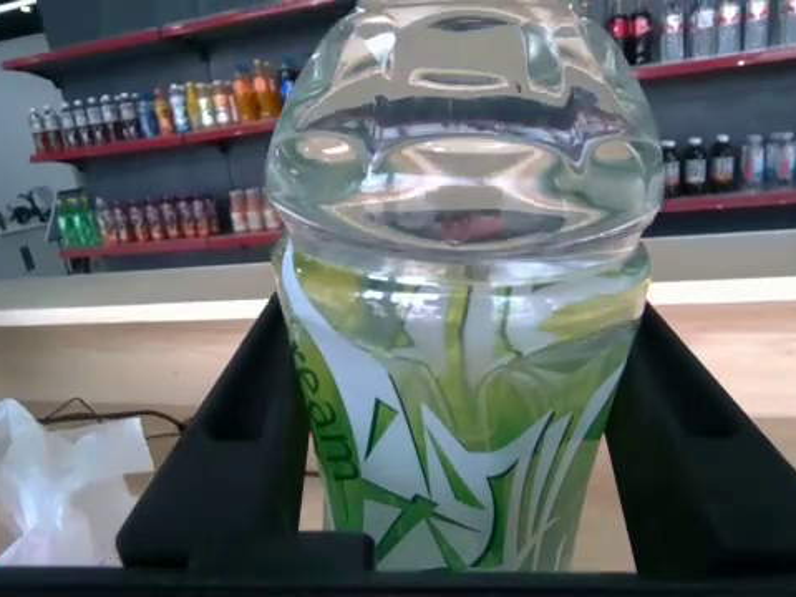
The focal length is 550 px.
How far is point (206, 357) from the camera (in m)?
0.643
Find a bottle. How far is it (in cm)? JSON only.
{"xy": [722, 151], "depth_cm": 163.3}
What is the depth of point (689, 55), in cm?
161.6
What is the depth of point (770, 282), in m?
0.385
